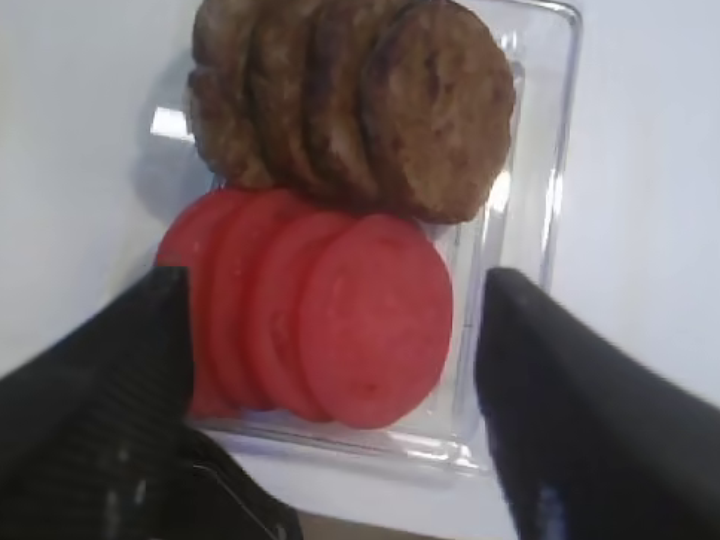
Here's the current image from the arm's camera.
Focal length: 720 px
Q: how far are the fingertips from the patties near (x=351, y=90)? Roughly is fine.
about 16 cm
